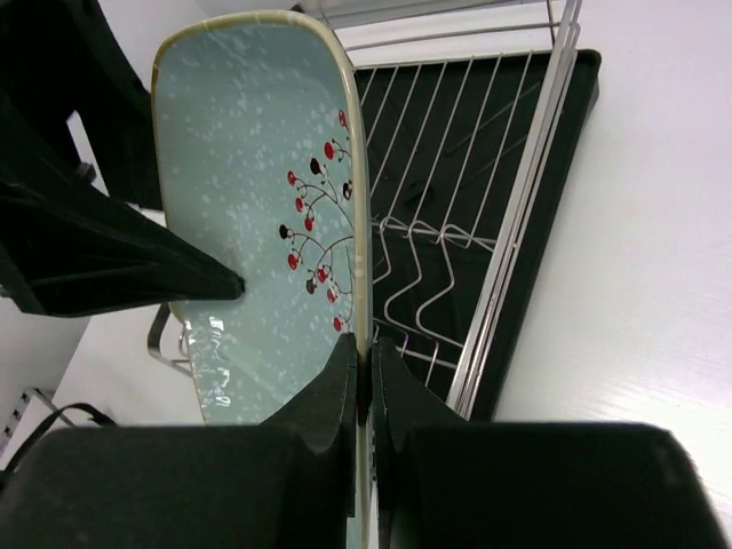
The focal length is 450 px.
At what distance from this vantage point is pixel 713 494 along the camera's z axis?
0.292 metres

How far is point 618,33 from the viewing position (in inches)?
17.19

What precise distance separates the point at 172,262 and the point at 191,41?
8.4 centimetres

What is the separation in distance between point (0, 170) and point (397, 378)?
0.134 meters

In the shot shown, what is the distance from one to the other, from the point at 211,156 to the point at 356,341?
107 mm

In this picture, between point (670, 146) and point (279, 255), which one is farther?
point (670, 146)

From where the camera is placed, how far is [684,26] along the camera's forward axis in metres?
0.407

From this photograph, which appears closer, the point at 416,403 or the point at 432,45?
the point at 416,403

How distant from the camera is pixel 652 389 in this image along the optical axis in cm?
32.7

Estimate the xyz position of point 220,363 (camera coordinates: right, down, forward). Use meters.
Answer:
(-0.076, 0.041, 0.222)

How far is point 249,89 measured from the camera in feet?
0.538

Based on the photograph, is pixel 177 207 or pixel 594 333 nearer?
pixel 177 207

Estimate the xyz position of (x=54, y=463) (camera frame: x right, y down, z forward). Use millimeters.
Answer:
(-23, 13, 32)

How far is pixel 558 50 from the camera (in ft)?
1.035

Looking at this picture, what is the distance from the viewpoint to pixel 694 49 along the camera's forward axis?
397 millimetres

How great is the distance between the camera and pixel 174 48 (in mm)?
166

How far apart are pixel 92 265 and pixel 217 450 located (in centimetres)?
18.2
